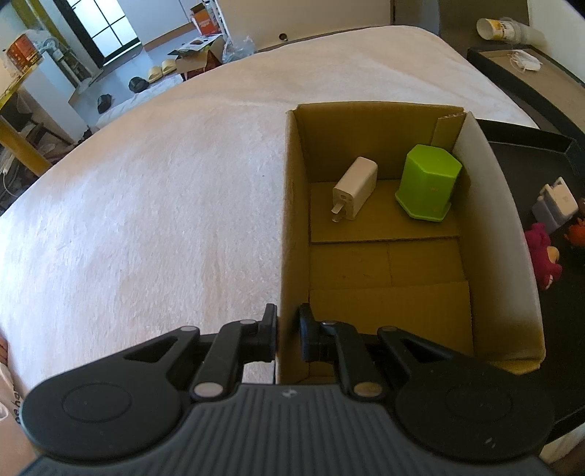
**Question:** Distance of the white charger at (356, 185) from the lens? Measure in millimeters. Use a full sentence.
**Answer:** From the lens, the white charger at (356, 185) is about 206 millimeters away.

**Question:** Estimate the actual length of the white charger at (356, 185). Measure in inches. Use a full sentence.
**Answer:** Tip to tip, the white charger at (356, 185) measures about 2.4 inches.

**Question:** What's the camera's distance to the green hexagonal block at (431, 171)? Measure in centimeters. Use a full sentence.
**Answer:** Relative to the camera, the green hexagonal block at (431, 171) sits at a depth of 17.5 centimeters.

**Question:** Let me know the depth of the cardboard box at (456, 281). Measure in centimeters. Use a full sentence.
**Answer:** In this image, the depth of the cardboard box at (456, 281) is roughly 18.5 centimeters.

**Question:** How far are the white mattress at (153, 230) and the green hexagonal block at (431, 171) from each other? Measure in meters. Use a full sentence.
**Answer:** The Euclidean distance from the white mattress at (153, 230) to the green hexagonal block at (431, 171) measures 0.287 meters.

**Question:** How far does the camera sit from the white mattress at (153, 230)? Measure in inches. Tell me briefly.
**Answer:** The white mattress at (153, 230) sits 11.3 inches from the camera.

